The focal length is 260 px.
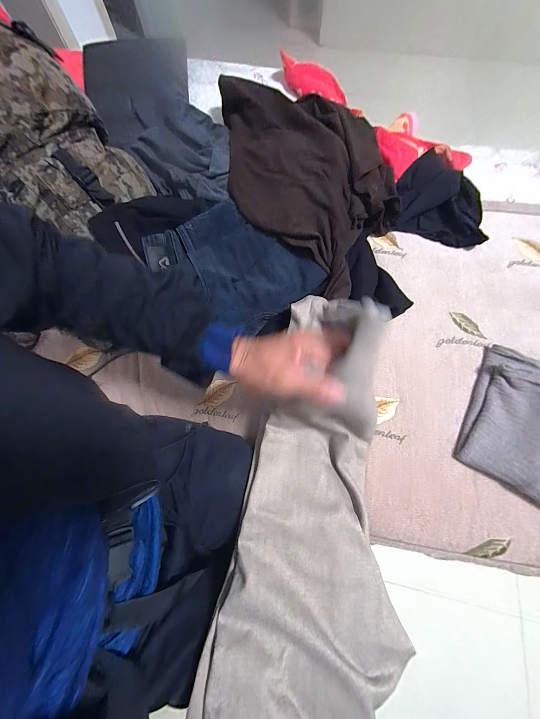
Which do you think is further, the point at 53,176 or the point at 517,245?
the point at 517,245

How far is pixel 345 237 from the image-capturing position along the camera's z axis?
53.9 centimetres

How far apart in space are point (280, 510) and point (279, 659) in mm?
165

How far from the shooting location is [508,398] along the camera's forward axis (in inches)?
18.86

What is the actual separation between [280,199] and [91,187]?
0.33 metres

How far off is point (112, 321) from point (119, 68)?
2.189 feet

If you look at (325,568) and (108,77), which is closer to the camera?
(325,568)

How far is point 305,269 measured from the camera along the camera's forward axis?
0.55 m

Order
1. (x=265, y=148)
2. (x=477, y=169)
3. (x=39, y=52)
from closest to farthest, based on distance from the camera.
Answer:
(x=39, y=52), (x=265, y=148), (x=477, y=169)

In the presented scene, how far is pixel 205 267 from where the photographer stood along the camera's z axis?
0.54 meters

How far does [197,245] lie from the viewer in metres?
0.54

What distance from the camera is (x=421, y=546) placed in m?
0.47

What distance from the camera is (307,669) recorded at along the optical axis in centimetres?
32.7

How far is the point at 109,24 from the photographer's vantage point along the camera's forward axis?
0.91 meters

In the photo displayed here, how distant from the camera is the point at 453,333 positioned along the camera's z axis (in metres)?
0.56

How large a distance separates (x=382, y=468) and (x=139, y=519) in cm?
40.2

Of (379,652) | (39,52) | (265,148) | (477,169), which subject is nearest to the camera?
(379,652)

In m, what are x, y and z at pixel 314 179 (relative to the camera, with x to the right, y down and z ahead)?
(0.088, -0.362, 0.529)

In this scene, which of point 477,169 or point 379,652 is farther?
point 477,169

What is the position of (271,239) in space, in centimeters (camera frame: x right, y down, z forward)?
(0.3, -24.0, 53.0)

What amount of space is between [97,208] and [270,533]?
1.967 feet

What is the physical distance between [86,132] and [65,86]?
2.16 inches

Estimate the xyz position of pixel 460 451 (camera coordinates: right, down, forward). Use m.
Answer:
(0.341, 0.164, 0.472)
